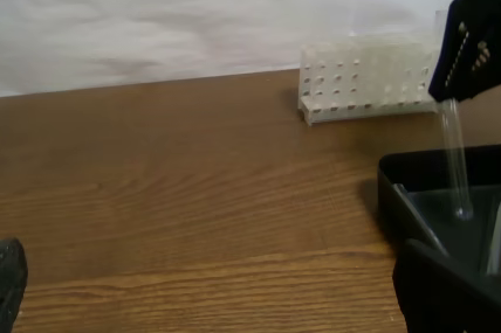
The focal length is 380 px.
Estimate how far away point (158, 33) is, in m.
0.598
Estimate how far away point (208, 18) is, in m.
0.592
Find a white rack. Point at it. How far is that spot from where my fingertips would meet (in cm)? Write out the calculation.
Where the fingertips would meet: at (208, 263), depth ≈ 9.6 cm
White rack: at (364, 83), depth ≈ 46.8 cm
Forward = object depth - fingertip depth = 46.8 - 9.6 = 37.2 cm
Right of the fingertips ≈ 19.5 cm
Down from the fingertips ≈ -8.6 cm
Straight-line distance = √(forward² + right² + down²) = √(37.2² + 19.5² + (-8.6)²) = 42.9 cm
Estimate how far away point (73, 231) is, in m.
0.350
